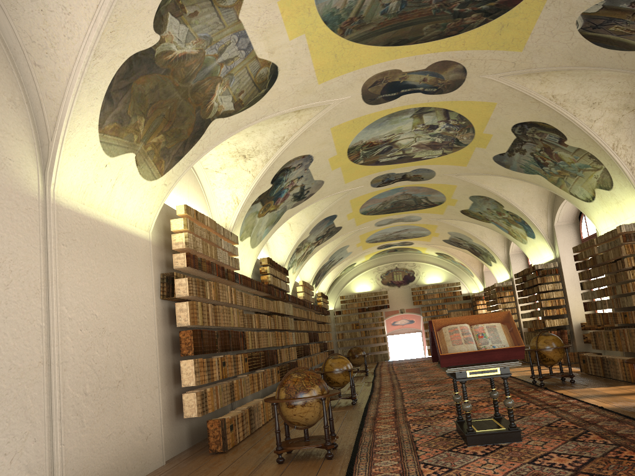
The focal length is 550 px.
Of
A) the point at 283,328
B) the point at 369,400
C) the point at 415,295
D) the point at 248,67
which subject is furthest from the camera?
the point at 415,295

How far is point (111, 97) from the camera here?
7777 mm

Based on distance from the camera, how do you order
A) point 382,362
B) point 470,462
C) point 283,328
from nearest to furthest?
point 470,462
point 283,328
point 382,362

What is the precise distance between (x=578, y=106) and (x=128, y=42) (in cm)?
1047

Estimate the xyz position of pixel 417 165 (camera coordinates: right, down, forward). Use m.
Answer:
(3.47, -2.92, 19.16)

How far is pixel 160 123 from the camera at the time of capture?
30.1 feet

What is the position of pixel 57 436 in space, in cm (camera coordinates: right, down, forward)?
(-320, 231, 676)

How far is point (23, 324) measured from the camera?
21.4 feet

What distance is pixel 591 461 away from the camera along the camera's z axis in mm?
6698

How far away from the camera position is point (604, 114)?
43.3ft

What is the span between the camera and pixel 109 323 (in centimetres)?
838

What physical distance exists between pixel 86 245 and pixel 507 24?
333 inches

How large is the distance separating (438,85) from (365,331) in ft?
89.0

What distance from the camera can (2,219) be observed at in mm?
6380

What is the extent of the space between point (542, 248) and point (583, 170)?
768 centimetres

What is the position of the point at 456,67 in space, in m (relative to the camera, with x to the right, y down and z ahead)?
(3.07, -4.02, 12.19)

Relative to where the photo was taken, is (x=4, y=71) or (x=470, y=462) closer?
(x=4, y=71)

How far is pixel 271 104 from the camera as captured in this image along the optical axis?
11.5 m

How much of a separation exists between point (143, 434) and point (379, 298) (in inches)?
1200

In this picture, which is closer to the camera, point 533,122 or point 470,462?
point 470,462

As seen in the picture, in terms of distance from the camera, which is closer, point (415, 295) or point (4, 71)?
point (4, 71)

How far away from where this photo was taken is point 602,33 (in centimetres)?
1002

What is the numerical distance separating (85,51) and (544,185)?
15.1 m
